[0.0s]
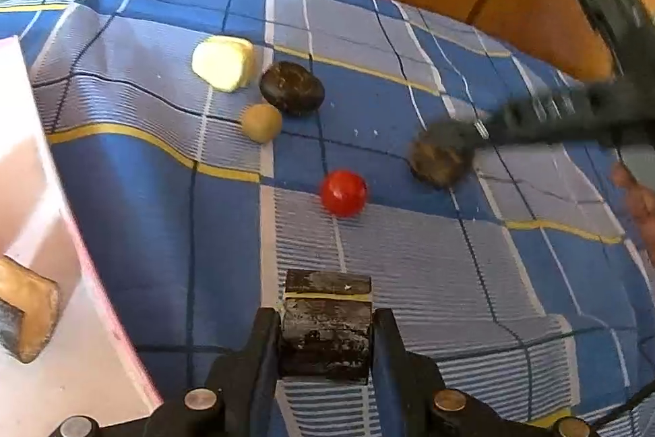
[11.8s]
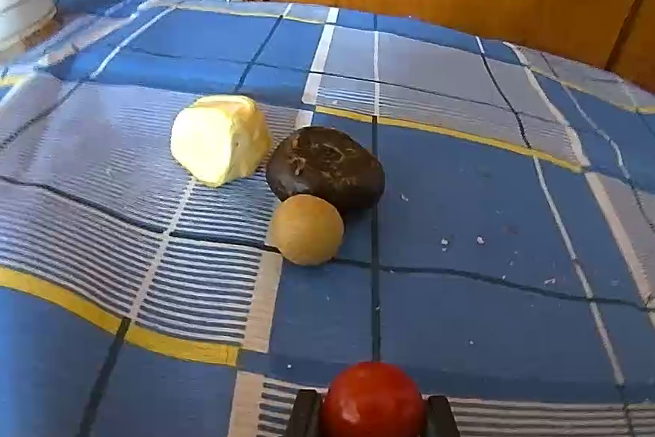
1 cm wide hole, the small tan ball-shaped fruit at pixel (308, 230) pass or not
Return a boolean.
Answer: False
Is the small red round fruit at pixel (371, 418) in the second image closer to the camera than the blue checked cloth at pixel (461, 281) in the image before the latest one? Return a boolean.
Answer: True
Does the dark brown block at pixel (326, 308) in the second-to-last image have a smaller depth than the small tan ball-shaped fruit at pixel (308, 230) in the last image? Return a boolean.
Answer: True
